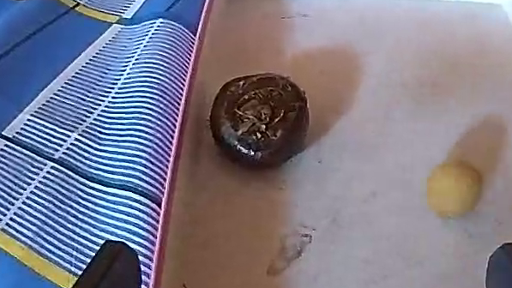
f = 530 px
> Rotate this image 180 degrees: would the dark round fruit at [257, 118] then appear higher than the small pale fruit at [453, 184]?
no
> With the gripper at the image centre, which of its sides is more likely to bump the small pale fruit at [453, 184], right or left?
right
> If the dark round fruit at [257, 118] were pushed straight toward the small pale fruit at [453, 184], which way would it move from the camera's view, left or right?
right
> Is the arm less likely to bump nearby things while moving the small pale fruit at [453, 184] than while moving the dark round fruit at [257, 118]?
yes
